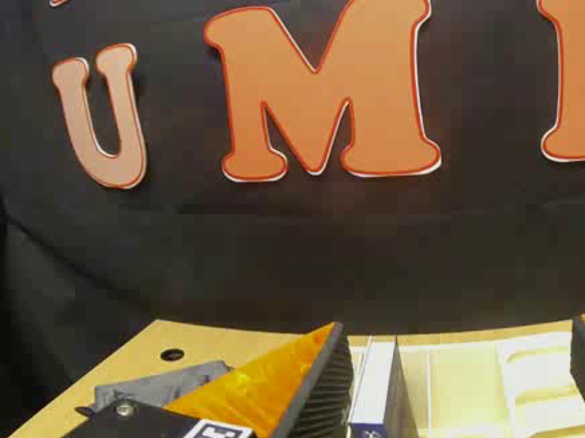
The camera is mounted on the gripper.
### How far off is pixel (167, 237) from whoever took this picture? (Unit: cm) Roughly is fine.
92 centimeters

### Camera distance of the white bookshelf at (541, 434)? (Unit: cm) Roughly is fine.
32 centimeters

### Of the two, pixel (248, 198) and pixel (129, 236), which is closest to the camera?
pixel (248, 198)

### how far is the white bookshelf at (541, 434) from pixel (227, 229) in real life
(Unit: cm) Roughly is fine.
67 centimeters

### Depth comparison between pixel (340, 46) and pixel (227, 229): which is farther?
pixel (227, 229)

